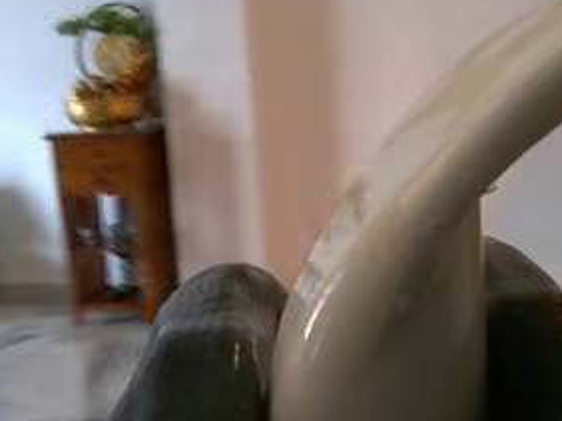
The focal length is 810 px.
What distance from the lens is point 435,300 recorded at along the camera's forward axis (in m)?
0.06

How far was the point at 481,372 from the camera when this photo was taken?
6.6 centimetres

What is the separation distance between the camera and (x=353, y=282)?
0.06 m

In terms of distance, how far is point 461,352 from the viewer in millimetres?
63

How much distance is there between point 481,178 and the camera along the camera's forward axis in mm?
62

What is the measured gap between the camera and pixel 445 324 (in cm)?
6.2
